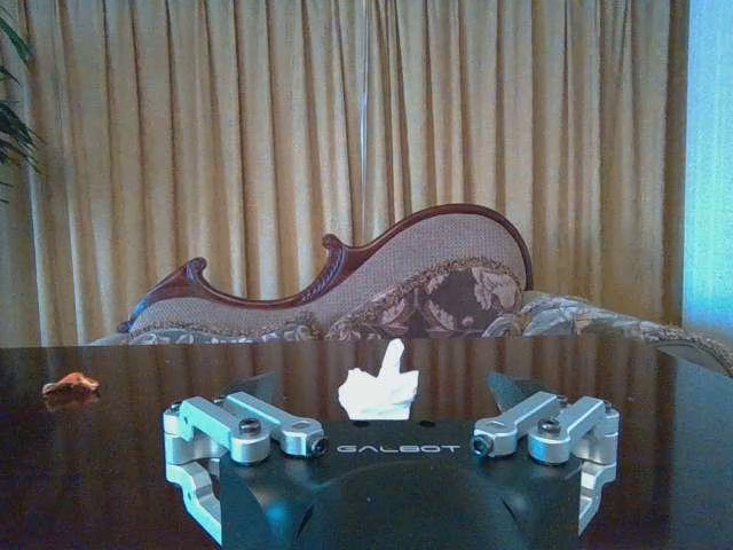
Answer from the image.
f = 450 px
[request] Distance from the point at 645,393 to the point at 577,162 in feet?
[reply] 7.3 ft
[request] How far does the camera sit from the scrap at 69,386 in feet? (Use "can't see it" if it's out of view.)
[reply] 1.6 ft
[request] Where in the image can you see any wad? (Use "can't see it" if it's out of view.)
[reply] 380,391
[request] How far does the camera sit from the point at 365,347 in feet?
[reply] 2.0 ft
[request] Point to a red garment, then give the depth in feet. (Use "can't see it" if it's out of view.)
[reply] can't see it
